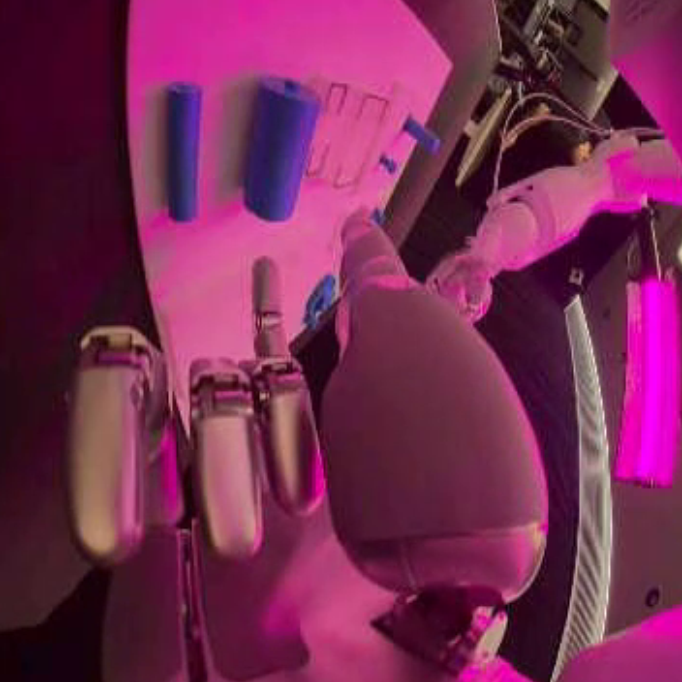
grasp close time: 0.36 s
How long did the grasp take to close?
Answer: The grasp took 0.36 s to close.
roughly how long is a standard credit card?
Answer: About 85.6 mm
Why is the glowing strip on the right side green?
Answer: It isn't green, it's bright pink/magenta.
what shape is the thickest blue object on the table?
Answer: Cylinder
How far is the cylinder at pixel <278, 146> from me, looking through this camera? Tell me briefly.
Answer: From the viewpoint of this photo, the cylinder at pixel <278, 146> is 11.4 cm away.
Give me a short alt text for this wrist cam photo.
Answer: Robot hand over blue parts on a table
